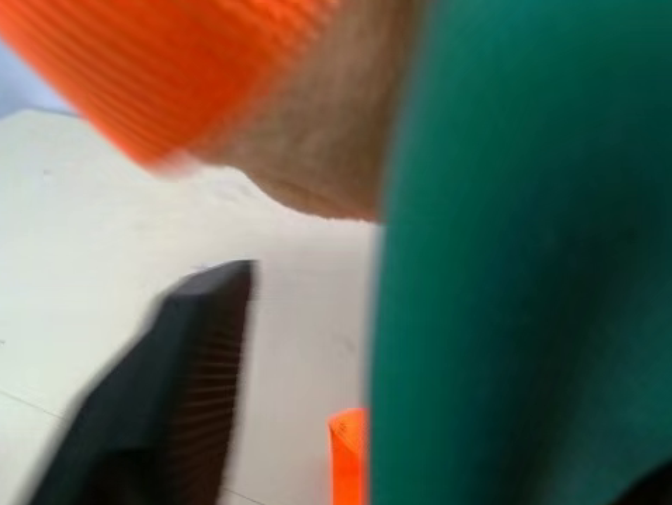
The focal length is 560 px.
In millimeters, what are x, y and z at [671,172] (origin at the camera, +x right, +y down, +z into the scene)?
(38, -9, 62)

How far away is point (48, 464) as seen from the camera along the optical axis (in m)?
0.063

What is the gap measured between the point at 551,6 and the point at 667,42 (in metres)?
0.013

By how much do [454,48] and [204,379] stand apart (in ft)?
0.163

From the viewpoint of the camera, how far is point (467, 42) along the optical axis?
60mm

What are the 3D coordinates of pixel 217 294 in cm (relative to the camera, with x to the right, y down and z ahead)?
(-1.7, 0.6, 7.9)

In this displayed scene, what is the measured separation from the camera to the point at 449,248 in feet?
0.197

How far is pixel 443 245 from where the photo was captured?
0.060 m

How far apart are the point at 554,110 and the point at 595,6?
0.011 m

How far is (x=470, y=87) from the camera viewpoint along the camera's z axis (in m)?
0.060

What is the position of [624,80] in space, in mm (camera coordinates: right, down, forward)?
(31, -18, 58)

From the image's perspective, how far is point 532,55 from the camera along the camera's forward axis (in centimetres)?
5.8

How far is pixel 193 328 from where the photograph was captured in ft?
0.235

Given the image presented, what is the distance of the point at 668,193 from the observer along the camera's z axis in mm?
62

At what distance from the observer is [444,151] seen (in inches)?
2.40
